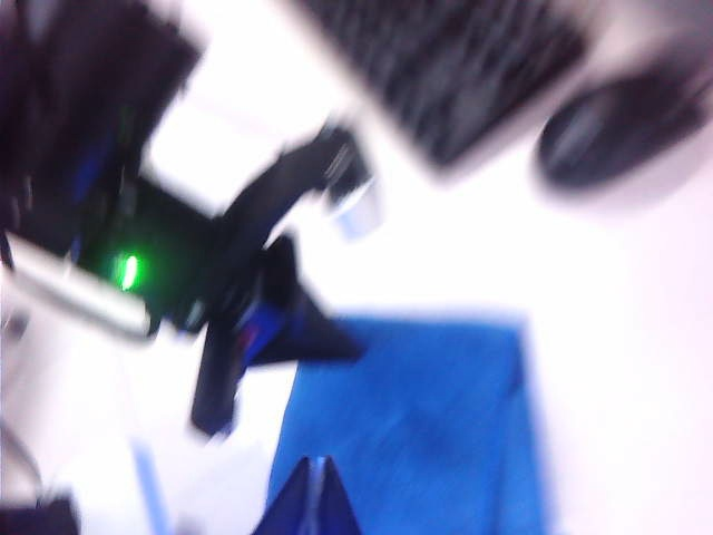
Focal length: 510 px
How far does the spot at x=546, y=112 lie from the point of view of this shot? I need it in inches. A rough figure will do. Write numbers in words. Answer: Fourteen inches.
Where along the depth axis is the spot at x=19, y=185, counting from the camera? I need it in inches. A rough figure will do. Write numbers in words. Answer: Eight inches.
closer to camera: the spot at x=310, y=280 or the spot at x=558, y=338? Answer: The spot at x=558, y=338.
